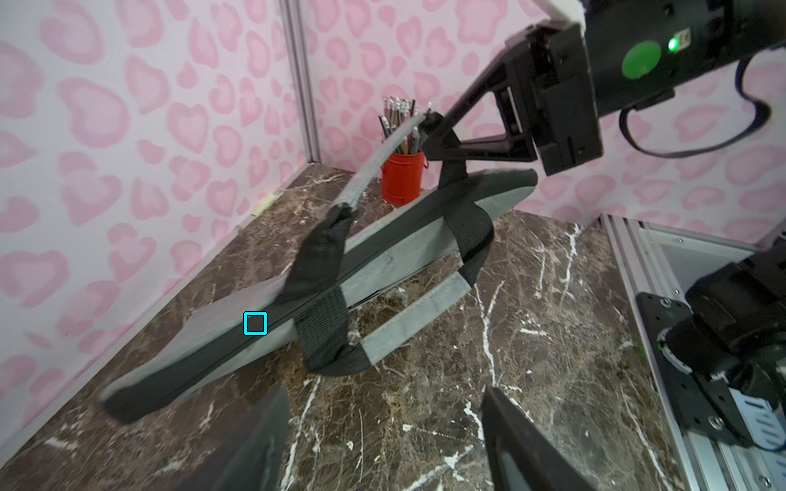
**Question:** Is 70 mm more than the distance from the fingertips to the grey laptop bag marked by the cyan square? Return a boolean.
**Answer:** false

